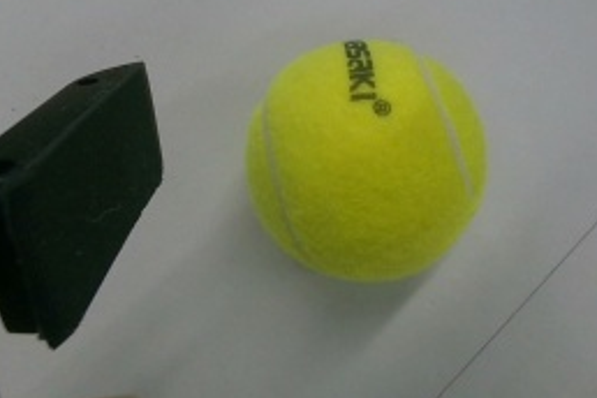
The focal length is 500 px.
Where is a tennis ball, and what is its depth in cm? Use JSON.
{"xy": [366, 158], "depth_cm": 10.9}
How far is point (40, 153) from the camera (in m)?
0.06
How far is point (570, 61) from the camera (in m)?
0.20
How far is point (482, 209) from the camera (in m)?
0.18
